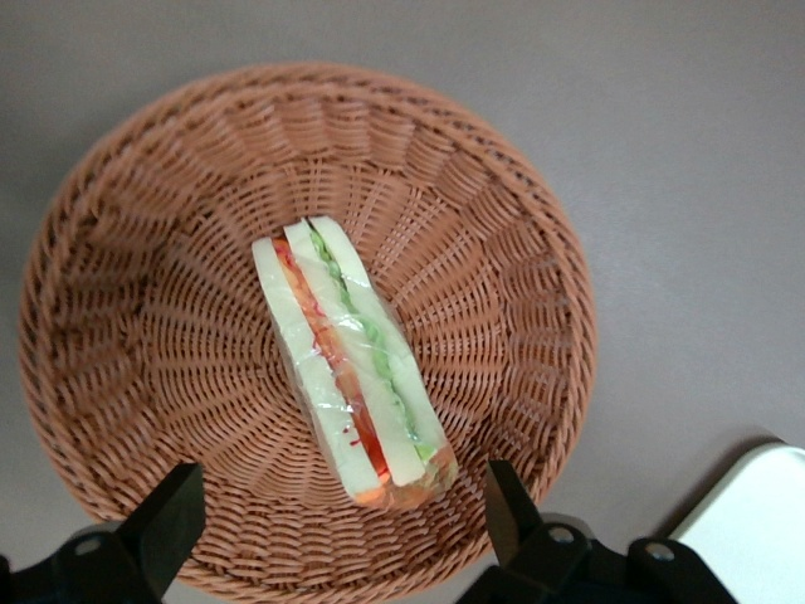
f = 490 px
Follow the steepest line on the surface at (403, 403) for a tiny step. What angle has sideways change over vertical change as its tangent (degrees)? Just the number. 37
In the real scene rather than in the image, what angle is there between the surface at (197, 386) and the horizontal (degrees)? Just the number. 1
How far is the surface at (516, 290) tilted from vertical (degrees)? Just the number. 29
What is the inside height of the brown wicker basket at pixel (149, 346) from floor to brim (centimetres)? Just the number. 4.1
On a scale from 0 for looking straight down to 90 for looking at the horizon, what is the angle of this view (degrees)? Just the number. 13
